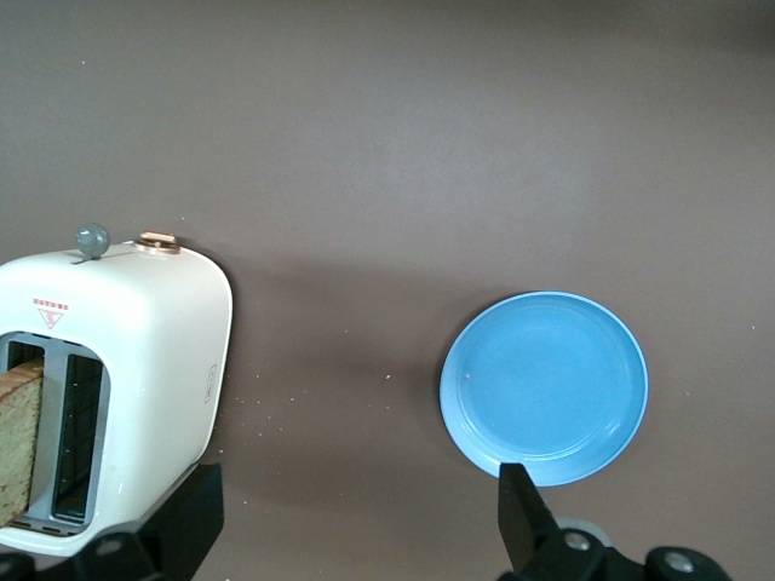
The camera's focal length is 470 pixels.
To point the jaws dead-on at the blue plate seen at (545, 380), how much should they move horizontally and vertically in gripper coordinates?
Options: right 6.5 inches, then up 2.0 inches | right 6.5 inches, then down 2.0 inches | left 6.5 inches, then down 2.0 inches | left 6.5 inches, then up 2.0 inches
right 6.5 inches, then down 2.0 inches
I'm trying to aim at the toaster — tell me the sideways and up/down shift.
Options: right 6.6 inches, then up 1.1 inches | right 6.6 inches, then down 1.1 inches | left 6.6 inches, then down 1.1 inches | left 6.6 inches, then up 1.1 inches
left 6.6 inches, then up 1.1 inches
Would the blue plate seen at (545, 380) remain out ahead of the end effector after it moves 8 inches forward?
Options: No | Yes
Yes
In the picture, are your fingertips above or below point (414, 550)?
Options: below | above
above
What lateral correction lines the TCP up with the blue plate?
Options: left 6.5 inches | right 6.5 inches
right 6.5 inches
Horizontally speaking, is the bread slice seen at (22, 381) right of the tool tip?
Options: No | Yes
No
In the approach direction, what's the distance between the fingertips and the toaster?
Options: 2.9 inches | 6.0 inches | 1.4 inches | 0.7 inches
6.0 inches
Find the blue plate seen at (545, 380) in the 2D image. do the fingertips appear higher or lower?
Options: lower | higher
lower
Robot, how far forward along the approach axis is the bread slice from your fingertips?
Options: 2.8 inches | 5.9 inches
5.9 inches
